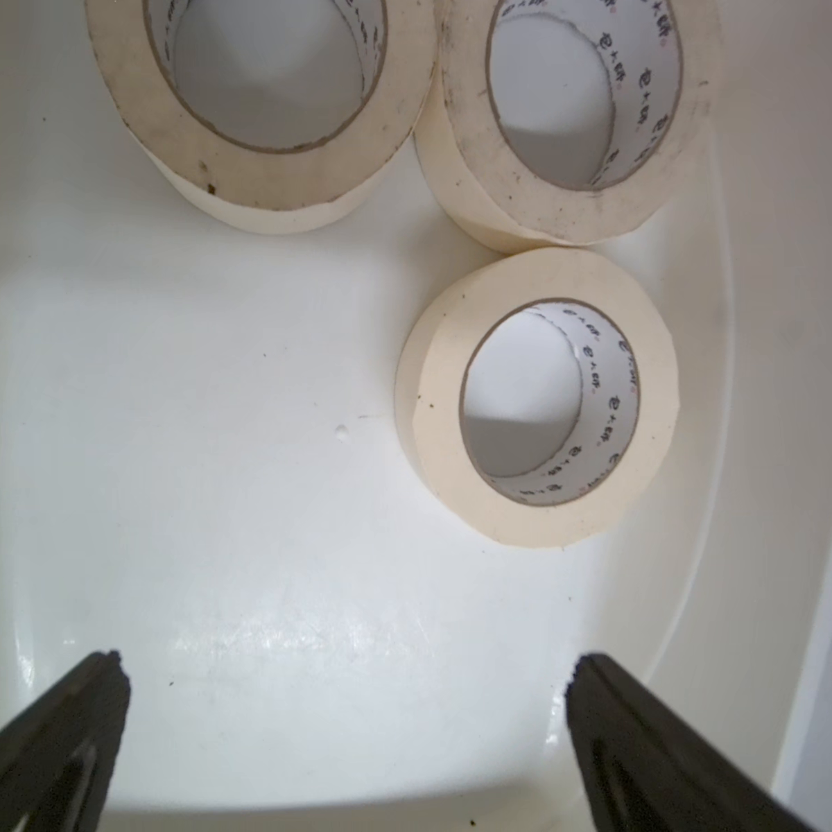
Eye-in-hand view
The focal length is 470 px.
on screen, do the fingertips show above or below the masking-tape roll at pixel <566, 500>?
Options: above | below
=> below
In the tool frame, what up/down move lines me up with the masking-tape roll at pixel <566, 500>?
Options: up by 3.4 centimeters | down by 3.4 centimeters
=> down by 3.4 centimeters
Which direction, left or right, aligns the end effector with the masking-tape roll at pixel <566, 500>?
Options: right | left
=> right
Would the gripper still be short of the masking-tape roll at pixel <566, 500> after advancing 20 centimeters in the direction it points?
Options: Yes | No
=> No
